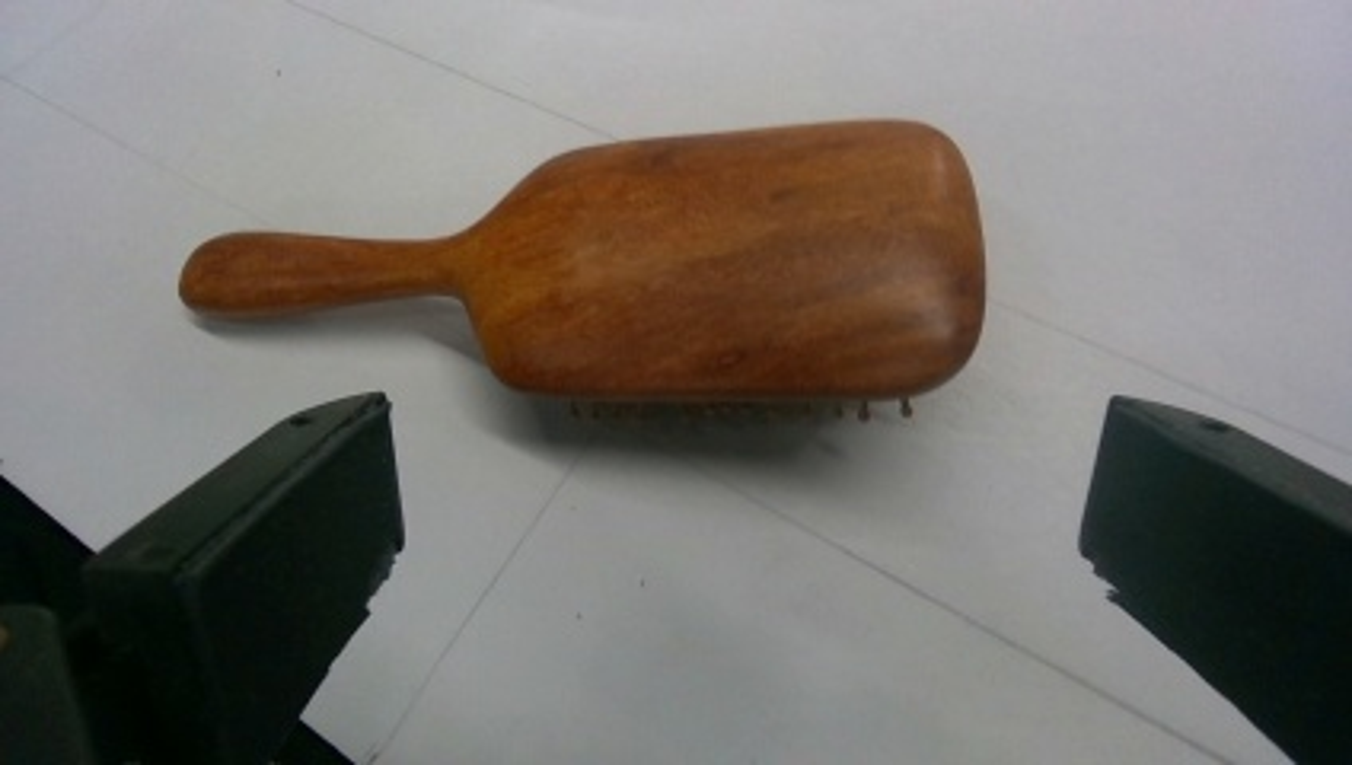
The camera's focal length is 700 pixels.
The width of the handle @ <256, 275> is 0.9in.
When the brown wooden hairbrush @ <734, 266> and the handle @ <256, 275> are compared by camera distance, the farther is the handle.
